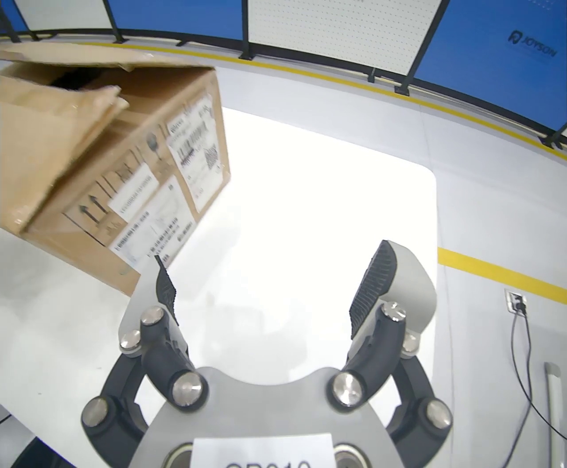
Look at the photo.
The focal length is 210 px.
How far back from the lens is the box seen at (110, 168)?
About 6.4 inches
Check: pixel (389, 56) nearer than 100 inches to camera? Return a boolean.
True
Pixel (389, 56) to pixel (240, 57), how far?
About 54.5 inches
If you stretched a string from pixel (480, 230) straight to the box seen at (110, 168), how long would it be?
About 61.5 inches
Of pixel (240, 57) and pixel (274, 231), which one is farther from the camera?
Pixel (240, 57)
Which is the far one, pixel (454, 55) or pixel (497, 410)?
Pixel (454, 55)
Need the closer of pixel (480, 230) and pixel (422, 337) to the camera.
Pixel (422, 337)
